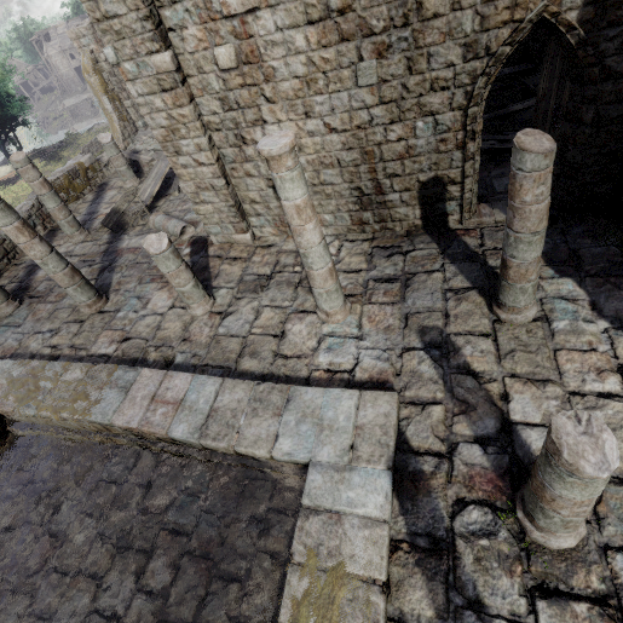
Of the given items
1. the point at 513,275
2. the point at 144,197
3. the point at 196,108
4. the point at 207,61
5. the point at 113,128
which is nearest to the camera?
the point at 513,275

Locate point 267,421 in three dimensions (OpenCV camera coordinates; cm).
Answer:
(-74, 183, 671)

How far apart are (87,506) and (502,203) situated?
10720 millimetres

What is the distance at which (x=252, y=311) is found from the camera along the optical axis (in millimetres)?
9109

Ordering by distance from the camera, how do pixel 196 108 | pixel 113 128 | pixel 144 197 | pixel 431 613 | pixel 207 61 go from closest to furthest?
pixel 431 613, pixel 207 61, pixel 196 108, pixel 144 197, pixel 113 128

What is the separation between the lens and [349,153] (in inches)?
334

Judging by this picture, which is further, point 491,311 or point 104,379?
point 104,379

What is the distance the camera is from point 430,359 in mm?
7042

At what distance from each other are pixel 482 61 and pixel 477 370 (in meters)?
5.47

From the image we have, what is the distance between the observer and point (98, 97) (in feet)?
58.0

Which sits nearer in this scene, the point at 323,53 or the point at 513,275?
the point at 513,275

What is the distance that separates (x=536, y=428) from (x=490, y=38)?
6.43 m

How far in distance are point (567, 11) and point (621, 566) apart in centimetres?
778

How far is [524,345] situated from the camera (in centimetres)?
676

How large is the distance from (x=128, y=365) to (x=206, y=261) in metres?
3.71

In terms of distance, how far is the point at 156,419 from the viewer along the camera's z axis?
7313 mm

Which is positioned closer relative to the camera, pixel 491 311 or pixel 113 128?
pixel 491 311

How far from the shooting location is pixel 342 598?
4.90m

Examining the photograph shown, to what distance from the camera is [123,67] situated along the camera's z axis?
7.62 meters

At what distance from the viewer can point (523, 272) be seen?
6208 millimetres

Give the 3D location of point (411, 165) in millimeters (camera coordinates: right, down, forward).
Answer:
(2236, -3281, 8414)

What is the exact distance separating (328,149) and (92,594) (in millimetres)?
9103

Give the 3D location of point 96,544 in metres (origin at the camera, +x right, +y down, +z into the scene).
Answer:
(-3.57, 3.84, 6.70)
